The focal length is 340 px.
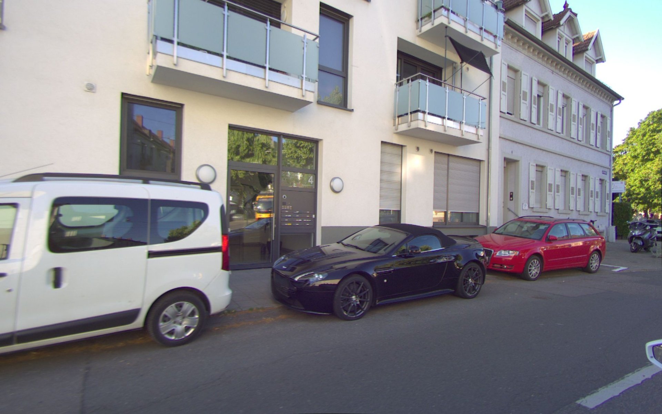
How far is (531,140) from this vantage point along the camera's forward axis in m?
14.9

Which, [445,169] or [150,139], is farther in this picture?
[445,169]

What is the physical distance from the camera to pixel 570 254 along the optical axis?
9092 mm

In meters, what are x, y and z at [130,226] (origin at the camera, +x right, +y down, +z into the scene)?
(-2.09, 0.17, 3.49)

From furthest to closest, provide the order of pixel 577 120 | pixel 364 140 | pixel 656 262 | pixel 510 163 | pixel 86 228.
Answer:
pixel 577 120
pixel 510 163
pixel 656 262
pixel 364 140
pixel 86 228

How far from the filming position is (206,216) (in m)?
4.04

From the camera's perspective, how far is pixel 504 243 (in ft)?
27.0

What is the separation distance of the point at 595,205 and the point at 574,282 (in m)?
16.9

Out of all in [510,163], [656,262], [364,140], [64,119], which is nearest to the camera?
[64,119]

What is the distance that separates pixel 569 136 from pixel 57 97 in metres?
20.5

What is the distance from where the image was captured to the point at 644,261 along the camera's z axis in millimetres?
10533

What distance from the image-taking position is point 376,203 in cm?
970

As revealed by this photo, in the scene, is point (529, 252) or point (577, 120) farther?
point (577, 120)

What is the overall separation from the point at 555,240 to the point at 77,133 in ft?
35.1

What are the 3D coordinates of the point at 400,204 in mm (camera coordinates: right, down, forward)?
(2059, -142, 10451)

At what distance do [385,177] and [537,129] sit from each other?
31.5 ft

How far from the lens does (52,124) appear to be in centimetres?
564

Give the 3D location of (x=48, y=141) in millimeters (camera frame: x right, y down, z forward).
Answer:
(-4714, -1081, 5613)

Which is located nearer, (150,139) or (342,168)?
(342,168)

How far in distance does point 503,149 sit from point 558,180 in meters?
5.78

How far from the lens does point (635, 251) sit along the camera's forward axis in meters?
12.9

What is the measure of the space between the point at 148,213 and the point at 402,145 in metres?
8.13

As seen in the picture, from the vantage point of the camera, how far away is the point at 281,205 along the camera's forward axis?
8263mm
